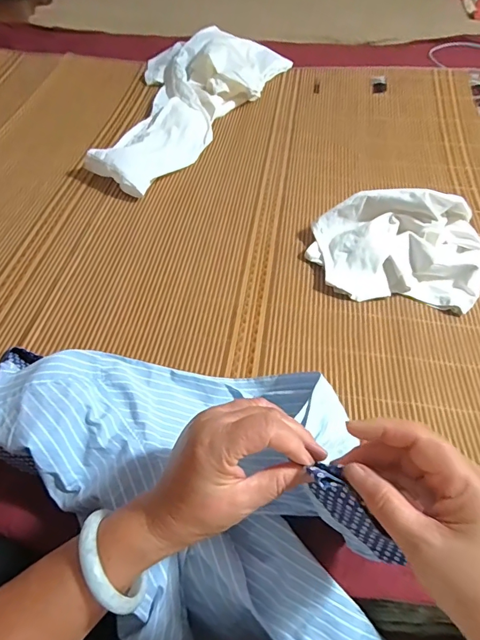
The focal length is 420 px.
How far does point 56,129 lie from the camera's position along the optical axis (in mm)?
927

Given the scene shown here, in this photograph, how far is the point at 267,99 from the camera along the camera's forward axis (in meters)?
0.980

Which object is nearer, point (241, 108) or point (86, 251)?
point (86, 251)

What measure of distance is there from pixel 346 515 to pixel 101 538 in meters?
0.181

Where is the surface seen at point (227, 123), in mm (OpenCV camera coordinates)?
(-26, -428, 919)

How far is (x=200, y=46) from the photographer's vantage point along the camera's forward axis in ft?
3.317

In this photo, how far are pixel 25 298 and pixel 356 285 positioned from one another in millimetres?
470

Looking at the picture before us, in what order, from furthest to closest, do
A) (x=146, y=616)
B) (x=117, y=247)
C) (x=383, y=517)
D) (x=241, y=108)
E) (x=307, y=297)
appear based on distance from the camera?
(x=241, y=108)
(x=117, y=247)
(x=307, y=297)
(x=146, y=616)
(x=383, y=517)

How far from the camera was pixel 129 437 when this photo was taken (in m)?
0.409

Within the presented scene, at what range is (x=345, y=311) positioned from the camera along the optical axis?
0.597 m

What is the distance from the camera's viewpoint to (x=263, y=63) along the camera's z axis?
103.0 cm

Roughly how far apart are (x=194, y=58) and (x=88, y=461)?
950 millimetres

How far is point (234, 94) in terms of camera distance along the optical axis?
0.950 metres

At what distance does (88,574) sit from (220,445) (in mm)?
132

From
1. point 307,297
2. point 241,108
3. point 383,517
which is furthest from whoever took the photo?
point 241,108

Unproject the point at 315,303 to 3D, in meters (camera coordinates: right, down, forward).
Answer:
(0.109, -0.023, 0.607)

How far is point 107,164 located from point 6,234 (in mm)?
202

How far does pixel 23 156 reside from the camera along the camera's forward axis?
85.2cm

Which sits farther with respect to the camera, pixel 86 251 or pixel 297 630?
pixel 86 251

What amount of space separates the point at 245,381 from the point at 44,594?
274 millimetres

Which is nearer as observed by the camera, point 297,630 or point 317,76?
point 297,630

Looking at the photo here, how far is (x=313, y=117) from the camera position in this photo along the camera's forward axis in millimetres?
942

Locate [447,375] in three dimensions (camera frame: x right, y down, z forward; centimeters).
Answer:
(25.9, 6.9, 52.6)
